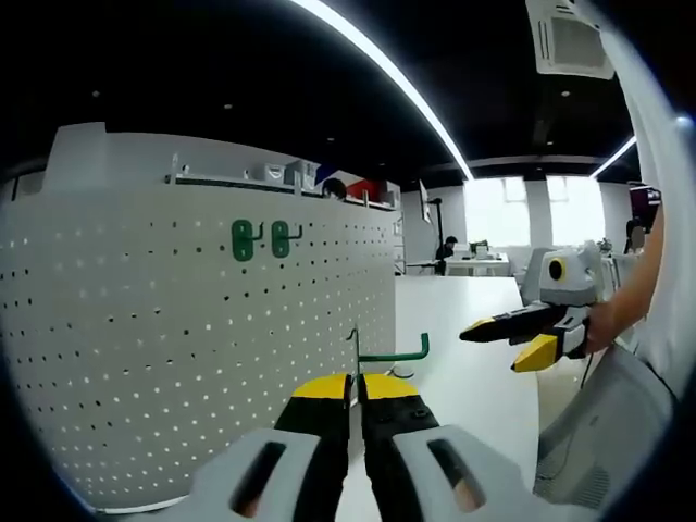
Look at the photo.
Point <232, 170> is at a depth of 241.3 cm.
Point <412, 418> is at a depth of 6.2 cm.
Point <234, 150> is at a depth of 240.1 cm.
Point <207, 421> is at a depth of 17.5 cm.
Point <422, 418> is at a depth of 6.1 cm.
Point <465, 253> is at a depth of 364.8 cm.
